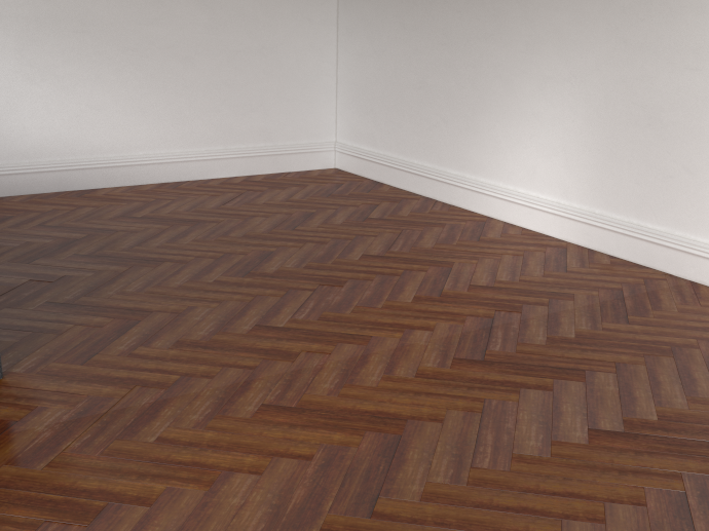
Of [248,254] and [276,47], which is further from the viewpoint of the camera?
[276,47]

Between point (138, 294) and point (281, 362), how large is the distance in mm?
1205

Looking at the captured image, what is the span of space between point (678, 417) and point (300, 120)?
5.36 meters

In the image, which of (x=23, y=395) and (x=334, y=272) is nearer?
(x=23, y=395)

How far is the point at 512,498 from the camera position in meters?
2.88

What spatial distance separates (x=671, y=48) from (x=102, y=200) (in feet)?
13.6

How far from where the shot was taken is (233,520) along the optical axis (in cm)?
274

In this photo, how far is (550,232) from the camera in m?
6.19

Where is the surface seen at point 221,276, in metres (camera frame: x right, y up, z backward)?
(-0.74, -0.06, -5.12)

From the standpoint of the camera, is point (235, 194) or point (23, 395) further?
point (235, 194)

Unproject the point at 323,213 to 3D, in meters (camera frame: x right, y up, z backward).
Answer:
(-0.23, 0.38, -6.69)

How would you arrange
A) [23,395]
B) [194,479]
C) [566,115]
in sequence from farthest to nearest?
1. [566,115]
2. [23,395]
3. [194,479]

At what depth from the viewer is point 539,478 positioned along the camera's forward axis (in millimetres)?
3007

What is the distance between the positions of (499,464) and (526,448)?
166 mm

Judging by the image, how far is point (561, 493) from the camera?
2.91 m

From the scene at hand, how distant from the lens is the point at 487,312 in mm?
4624

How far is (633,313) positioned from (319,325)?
1634mm

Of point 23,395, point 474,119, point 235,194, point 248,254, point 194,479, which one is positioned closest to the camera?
point 194,479

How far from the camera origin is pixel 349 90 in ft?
26.7

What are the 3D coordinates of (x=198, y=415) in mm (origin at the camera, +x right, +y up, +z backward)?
(-583, -563, -3425)

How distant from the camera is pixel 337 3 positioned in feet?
26.6

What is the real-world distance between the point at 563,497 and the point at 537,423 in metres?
0.53

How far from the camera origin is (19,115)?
6.91m
